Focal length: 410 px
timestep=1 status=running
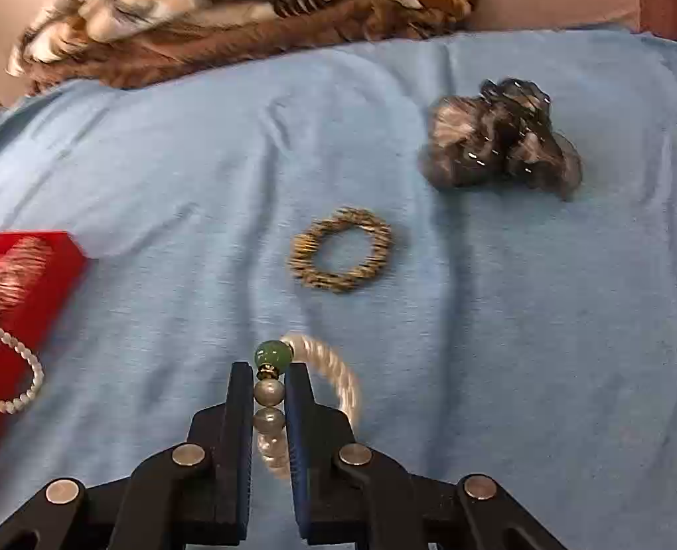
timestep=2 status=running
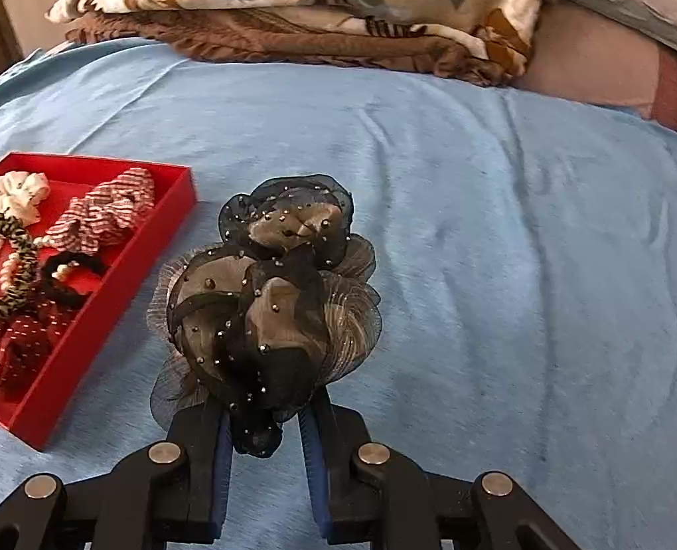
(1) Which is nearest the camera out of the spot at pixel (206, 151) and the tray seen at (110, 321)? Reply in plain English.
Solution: Between the spot at pixel (206, 151) and the tray seen at (110, 321), the one that comes first in depth is the tray seen at (110, 321).
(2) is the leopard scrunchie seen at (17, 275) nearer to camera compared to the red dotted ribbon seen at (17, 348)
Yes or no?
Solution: no
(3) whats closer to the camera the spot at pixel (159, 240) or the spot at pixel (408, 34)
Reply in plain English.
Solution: Of the spot at pixel (159, 240) and the spot at pixel (408, 34), the one in front from the camera's view is the spot at pixel (159, 240).
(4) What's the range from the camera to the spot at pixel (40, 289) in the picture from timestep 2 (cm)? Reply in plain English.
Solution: The spot at pixel (40, 289) in the picture from timestep 2 sits 20.7 cm from the camera.
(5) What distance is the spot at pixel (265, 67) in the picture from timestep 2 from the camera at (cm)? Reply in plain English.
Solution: Seen from the camera, the spot at pixel (265, 67) in the picture from timestep 2 lies at a depth of 52.2 cm.
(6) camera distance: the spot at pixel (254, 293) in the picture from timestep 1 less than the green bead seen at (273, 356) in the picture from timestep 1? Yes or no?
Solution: no
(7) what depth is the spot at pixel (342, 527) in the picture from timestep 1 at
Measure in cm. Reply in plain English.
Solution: The camera is separated from the spot at pixel (342, 527) in the picture from timestep 1 by 6.3 cm.
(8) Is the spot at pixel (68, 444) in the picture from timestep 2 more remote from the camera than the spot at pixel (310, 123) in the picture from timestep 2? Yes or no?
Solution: no
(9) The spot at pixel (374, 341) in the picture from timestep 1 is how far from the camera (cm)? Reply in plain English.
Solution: The spot at pixel (374, 341) in the picture from timestep 1 has a depth from the camera of 20.4 cm.
